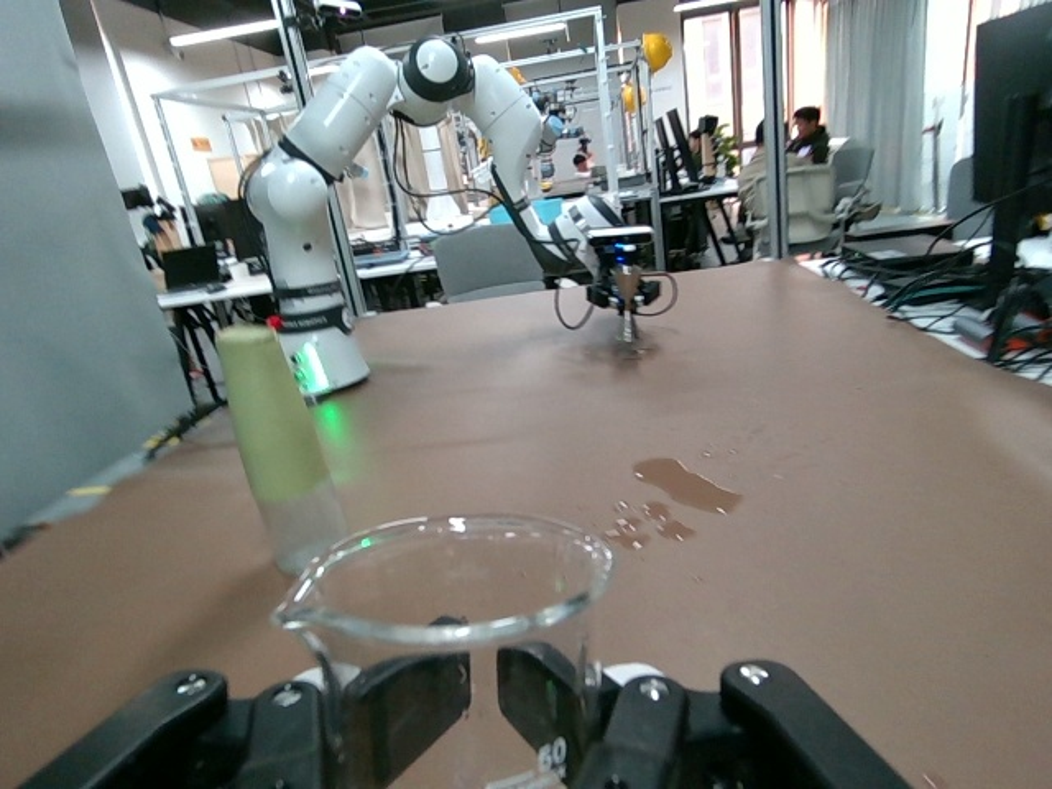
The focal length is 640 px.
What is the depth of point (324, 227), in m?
1.069
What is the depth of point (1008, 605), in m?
0.438
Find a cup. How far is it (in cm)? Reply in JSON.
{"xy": [498, 681], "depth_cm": 9.9}
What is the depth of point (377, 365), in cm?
129.0
